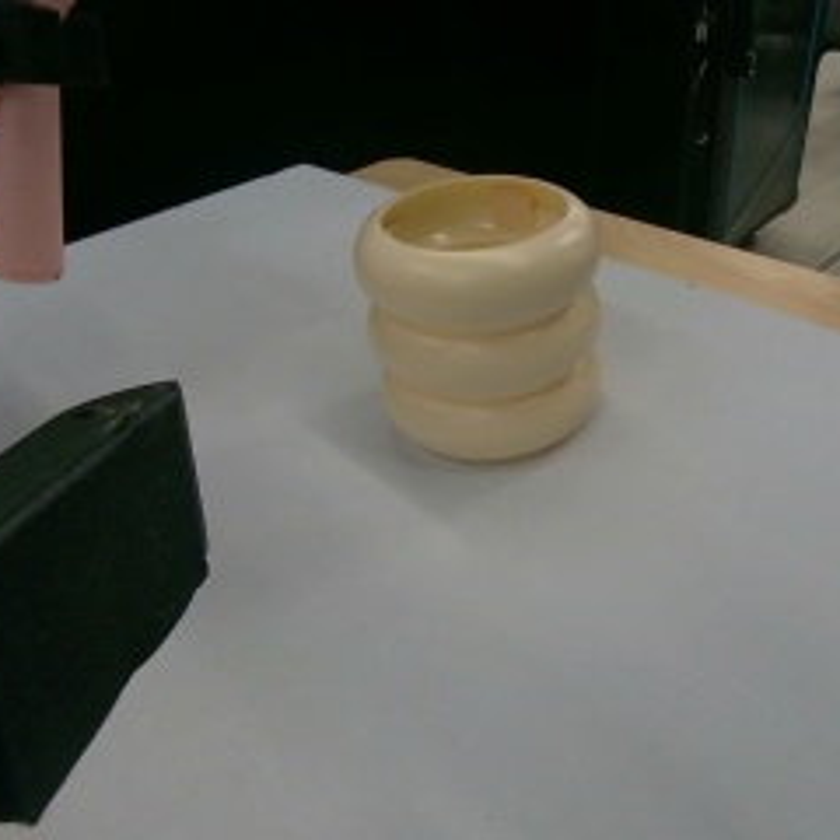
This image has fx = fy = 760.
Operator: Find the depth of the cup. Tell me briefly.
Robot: 28.7 cm from the camera.
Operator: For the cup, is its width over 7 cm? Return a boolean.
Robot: True
